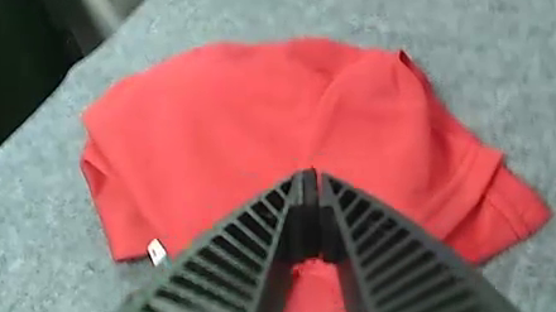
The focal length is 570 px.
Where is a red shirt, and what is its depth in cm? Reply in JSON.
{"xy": [241, 126], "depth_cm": 28.6}
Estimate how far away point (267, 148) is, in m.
0.278
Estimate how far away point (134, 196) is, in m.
0.293
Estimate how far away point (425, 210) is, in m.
0.249
